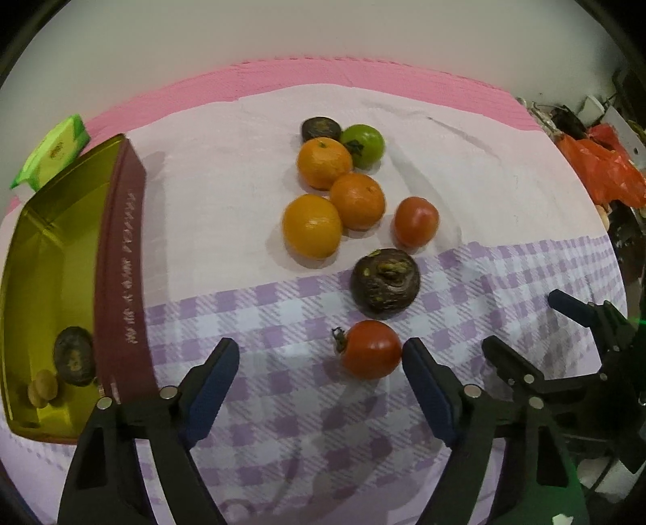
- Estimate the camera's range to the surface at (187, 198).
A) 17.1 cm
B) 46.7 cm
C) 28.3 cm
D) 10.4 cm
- A) 17.1 cm
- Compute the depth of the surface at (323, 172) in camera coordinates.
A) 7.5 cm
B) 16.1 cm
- B) 16.1 cm
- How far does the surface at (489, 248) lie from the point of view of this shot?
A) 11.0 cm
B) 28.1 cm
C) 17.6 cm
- C) 17.6 cm
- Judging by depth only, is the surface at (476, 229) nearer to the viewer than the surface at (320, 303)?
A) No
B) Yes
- A) No
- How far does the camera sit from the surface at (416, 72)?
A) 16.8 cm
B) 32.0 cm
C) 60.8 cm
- B) 32.0 cm
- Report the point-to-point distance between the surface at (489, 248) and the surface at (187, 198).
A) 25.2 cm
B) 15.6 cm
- A) 25.2 cm
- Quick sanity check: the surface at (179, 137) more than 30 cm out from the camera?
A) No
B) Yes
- A) No
